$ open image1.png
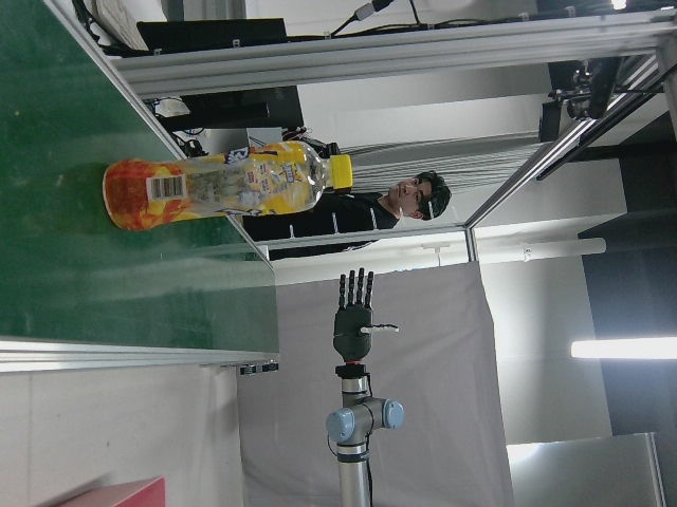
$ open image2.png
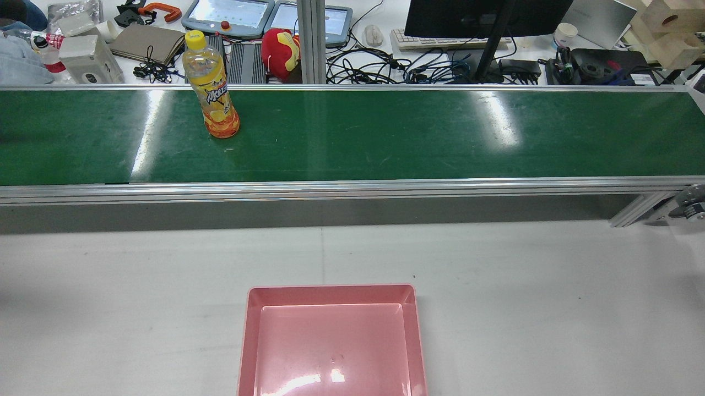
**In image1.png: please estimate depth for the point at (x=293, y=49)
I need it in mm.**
about 639 millimeters

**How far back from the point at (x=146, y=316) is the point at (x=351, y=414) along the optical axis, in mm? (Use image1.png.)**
about 763 millimeters

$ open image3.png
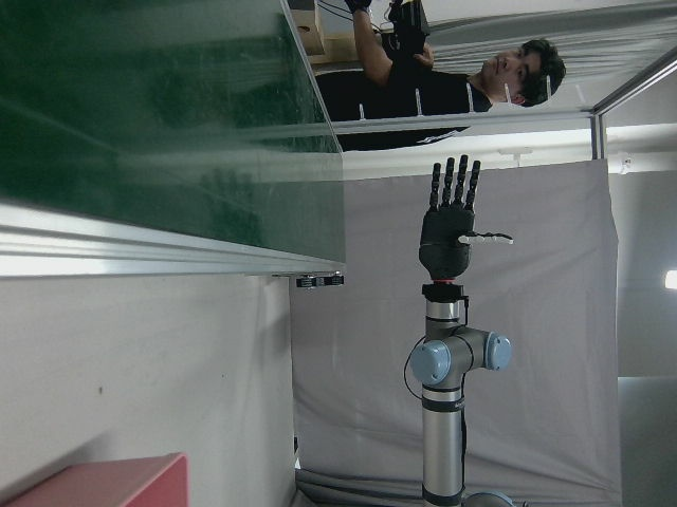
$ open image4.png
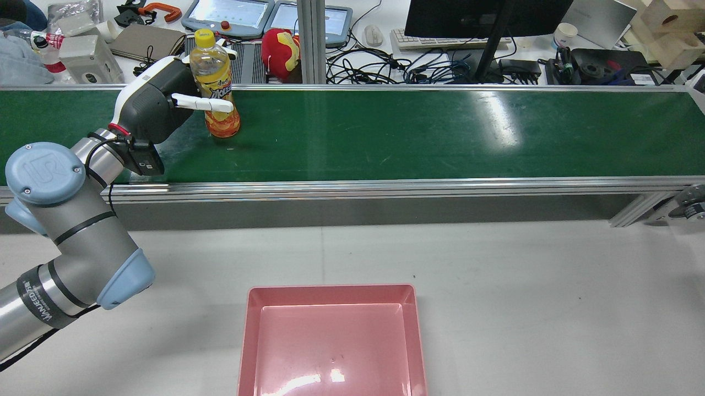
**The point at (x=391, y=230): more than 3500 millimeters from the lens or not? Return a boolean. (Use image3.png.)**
false

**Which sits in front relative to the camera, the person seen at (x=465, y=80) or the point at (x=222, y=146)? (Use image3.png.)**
the point at (x=222, y=146)

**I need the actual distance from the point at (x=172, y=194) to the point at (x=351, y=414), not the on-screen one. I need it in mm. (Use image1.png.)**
about 973 millimeters

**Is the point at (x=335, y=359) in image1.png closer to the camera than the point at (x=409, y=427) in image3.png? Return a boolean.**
false

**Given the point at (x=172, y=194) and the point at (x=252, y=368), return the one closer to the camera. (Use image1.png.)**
the point at (x=172, y=194)

